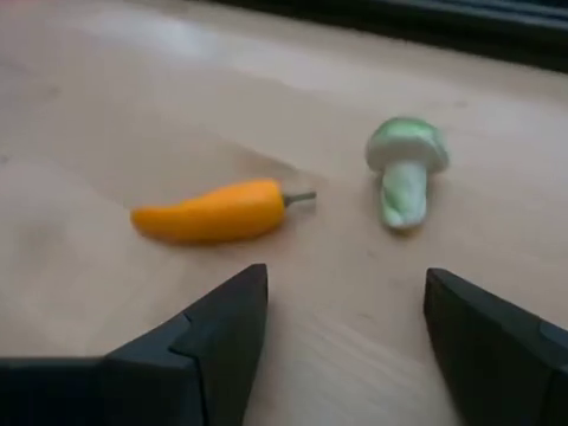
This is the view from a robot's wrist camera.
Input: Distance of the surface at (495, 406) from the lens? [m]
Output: 0.069 meters from the camera.
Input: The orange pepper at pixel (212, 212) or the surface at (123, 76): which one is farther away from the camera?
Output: The surface at (123, 76) is further.
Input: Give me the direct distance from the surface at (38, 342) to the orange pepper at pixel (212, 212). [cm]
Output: ~5.8 centimeters
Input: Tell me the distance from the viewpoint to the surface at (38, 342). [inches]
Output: I'd estimate 4.3 inches.
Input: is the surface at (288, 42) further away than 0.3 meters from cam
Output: no
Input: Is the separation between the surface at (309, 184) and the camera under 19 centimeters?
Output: yes
